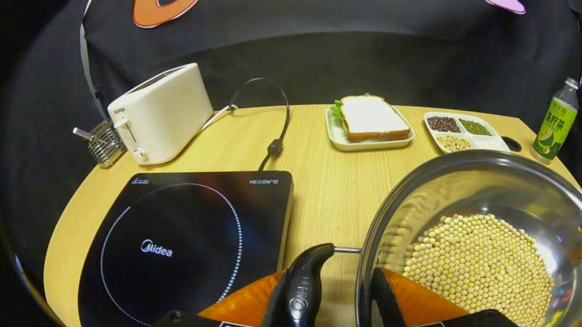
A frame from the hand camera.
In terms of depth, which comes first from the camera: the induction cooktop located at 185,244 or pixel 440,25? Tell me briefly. The induction cooktop located at 185,244 is closer to the camera.
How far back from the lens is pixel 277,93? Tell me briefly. It's 22.4 in away.
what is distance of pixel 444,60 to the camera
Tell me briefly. It's about 16.7 in away.
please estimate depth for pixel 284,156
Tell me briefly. The depth is 14.1 in.
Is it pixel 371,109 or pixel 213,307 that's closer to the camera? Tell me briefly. Should be pixel 213,307.
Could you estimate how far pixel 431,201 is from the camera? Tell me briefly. 6.3 in, roughly.
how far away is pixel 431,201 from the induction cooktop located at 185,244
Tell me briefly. Just about 8.9 in.
